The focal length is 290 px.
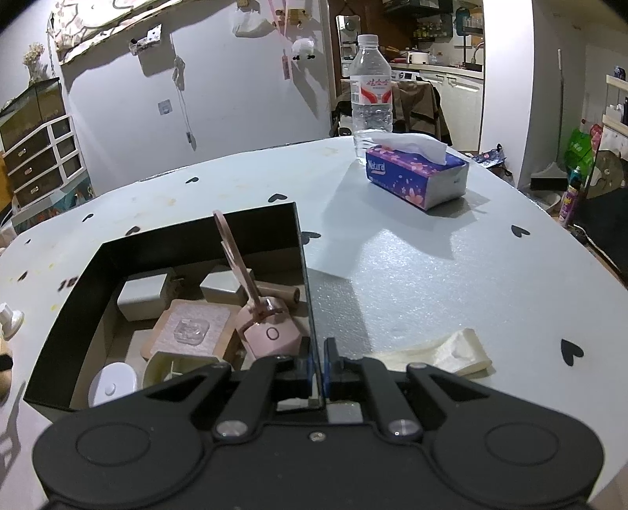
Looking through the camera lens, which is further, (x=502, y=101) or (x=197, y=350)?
(x=502, y=101)

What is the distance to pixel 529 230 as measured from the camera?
0.946ft

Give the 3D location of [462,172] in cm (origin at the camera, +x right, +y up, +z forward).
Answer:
(17.9, 12.5, 32.0)

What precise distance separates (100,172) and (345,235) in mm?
1268

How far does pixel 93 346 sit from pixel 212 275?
127 mm

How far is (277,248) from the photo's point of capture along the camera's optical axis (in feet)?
0.831

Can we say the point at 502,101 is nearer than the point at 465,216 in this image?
No

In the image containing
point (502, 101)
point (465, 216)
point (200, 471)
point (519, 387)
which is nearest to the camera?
point (200, 471)

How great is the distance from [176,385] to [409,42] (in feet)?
11.634

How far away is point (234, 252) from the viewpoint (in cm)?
17.7

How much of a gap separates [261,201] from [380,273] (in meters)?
0.211

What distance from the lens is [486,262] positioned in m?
0.252

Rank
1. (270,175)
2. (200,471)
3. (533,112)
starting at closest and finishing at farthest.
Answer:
(200,471), (270,175), (533,112)

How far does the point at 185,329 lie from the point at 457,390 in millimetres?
191

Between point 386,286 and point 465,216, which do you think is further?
point 465,216

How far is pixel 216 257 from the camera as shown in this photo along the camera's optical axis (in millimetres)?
251

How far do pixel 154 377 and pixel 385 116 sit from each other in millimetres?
446

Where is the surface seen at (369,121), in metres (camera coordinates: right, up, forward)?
(0.076, 0.236, 0.411)

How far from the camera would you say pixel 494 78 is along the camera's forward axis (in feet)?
3.874

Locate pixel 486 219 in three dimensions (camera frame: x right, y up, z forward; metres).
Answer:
(0.202, 0.064, 0.309)

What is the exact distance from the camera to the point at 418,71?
6.408 feet

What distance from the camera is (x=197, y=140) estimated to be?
3.323 ft

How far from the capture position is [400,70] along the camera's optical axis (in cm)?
221.6
